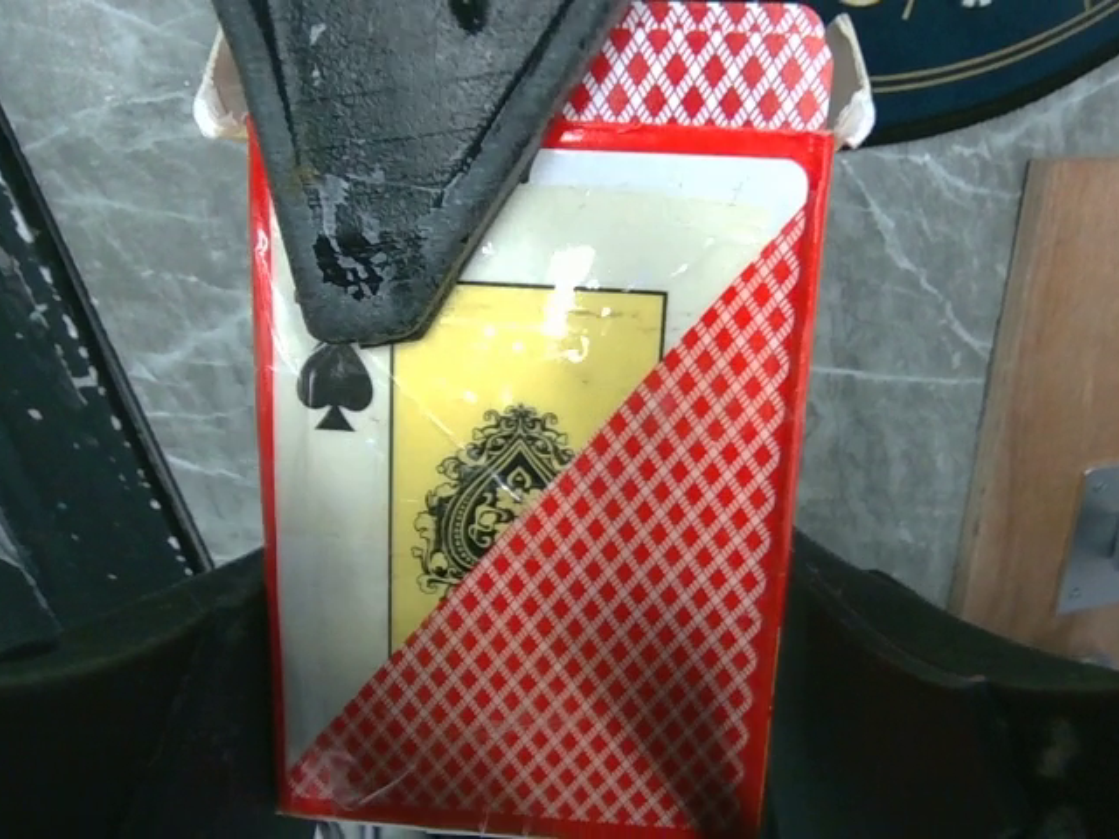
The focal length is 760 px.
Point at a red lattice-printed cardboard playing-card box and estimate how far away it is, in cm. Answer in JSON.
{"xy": [539, 707], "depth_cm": 9.5}
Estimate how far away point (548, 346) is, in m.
0.085
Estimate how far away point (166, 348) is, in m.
0.314
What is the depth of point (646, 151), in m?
0.082
